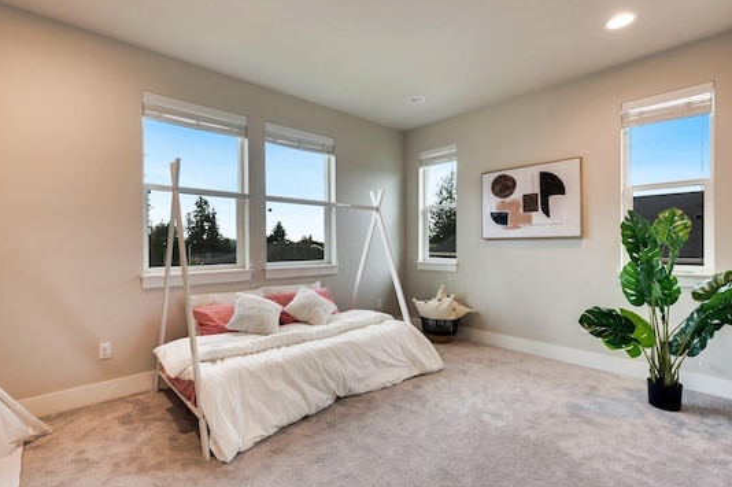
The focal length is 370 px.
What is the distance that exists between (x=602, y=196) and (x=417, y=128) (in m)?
2.41

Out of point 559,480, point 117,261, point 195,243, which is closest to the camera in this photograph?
point 559,480

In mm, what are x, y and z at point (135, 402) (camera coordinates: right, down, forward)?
(-1710, 1175, 2676)

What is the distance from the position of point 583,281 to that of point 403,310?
1.71m

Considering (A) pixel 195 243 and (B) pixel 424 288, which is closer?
(A) pixel 195 243

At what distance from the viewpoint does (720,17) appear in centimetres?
258

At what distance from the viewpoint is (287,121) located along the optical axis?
150 inches

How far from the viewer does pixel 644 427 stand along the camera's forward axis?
2.35 metres

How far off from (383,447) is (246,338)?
1262mm

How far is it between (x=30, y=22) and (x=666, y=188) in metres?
4.90

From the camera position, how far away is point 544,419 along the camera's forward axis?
96.4 inches

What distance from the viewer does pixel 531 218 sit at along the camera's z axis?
12.5 ft

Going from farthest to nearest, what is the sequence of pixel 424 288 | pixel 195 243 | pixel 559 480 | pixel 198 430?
pixel 424 288, pixel 195 243, pixel 198 430, pixel 559 480

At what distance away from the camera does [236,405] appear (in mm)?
2165

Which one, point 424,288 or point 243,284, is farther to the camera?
point 424,288

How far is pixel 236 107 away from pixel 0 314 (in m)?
2.36

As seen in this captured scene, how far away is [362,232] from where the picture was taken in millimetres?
4524

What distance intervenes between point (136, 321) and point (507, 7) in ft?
11.6

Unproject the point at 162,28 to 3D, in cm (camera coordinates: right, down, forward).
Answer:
(-147, -155, 261)

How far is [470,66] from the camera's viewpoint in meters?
3.25

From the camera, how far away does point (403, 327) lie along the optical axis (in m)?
3.40

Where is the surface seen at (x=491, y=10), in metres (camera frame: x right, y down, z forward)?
(0.83, -1.55, 2.45)

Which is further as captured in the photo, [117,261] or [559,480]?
[117,261]
